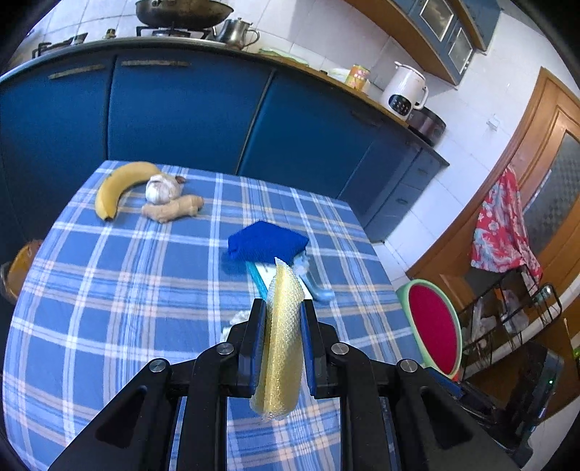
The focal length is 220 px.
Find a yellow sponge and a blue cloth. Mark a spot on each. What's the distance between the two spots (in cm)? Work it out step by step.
Yellow sponge: pixel (274, 399), depth ≈ 8.0 cm
Blue cloth: pixel (262, 241), depth ≈ 24.7 cm
Offset across the image ≈ 7.5 cm
Depth offset = 24.7 - 8.0 = 16.7 cm
Total distance = √(offset across the image² + depth offset²) = √(7.5² + 16.7²) = 18.3 cm
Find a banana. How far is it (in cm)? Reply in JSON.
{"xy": [133, 174], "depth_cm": 27.9}
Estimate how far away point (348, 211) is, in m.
0.499
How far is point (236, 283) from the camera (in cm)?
25.7
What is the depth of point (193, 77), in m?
0.360
